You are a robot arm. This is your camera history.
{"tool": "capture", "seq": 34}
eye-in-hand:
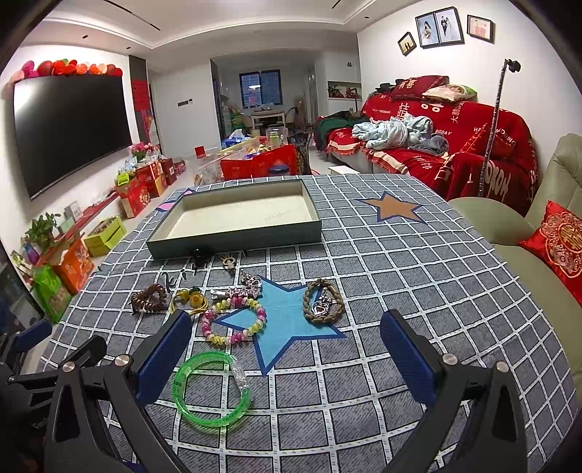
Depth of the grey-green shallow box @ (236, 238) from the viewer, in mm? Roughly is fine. 333mm
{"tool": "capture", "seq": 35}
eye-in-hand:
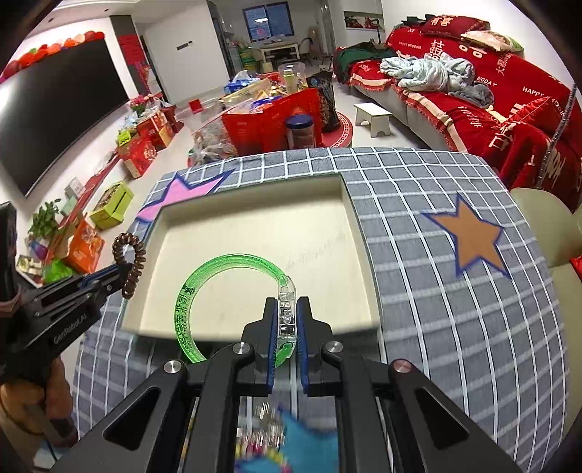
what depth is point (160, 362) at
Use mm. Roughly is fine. 209mm
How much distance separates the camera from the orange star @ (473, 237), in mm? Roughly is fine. 231mm
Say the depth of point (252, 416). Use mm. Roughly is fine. 167mm
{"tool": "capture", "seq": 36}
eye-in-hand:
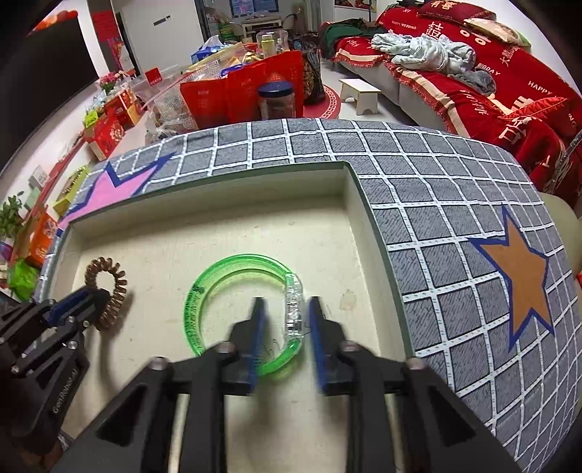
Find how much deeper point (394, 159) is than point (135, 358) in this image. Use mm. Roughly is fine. 83mm
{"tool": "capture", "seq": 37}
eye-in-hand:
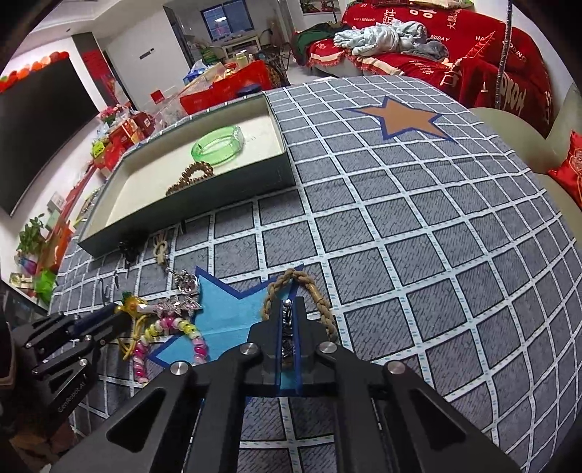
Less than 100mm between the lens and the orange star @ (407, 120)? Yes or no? no
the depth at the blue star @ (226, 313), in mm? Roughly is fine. 149mm
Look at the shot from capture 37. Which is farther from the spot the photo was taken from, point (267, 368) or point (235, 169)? point (235, 169)
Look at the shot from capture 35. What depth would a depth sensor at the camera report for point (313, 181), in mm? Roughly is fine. 301mm
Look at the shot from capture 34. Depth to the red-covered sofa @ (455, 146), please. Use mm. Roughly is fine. 1159mm
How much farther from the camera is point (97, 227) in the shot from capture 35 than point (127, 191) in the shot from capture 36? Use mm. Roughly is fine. 1148mm
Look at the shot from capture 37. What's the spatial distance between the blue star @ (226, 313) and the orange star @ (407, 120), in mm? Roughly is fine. 317mm
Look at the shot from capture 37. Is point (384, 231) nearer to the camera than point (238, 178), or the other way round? point (384, 231)
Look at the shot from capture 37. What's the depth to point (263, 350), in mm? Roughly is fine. 77mm
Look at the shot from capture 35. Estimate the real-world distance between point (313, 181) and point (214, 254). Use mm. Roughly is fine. 168mm
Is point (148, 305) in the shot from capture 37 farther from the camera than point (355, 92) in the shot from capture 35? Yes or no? no
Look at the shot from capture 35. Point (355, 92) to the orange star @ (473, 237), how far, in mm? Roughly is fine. 2808mm
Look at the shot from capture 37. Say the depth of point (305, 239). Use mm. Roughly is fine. 167mm
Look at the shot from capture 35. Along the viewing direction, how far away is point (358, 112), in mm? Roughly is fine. 1432mm
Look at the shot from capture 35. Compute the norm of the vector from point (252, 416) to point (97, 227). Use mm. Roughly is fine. 1972mm
